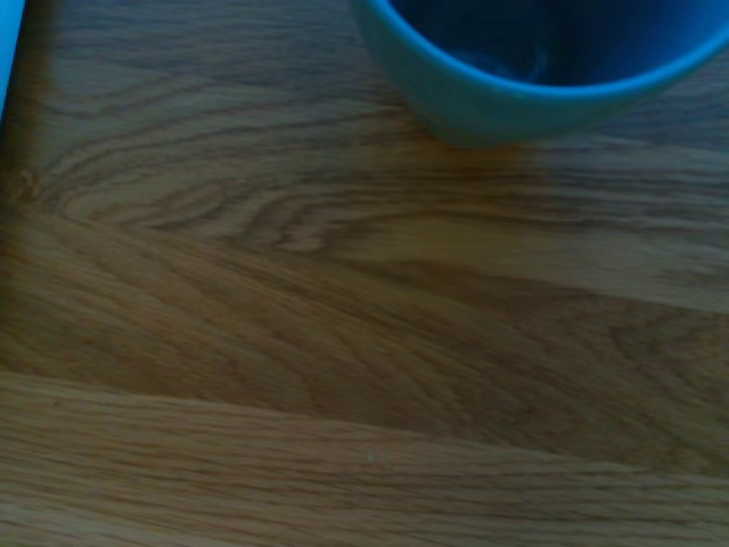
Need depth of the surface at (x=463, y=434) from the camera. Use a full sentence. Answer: The distance between the lens and the surface at (x=463, y=434) is 23 cm.
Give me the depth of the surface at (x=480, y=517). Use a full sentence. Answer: The distance between the lens and the surface at (x=480, y=517) is 23 cm.
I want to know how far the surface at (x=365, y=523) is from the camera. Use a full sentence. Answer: The surface at (x=365, y=523) appears at a camera distance of 23 cm.
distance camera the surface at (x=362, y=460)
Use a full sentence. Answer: The surface at (x=362, y=460) is at a depth of 23 cm.
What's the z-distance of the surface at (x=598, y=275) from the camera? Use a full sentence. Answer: In camera coordinates, the surface at (x=598, y=275) has a depth of 24 cm.
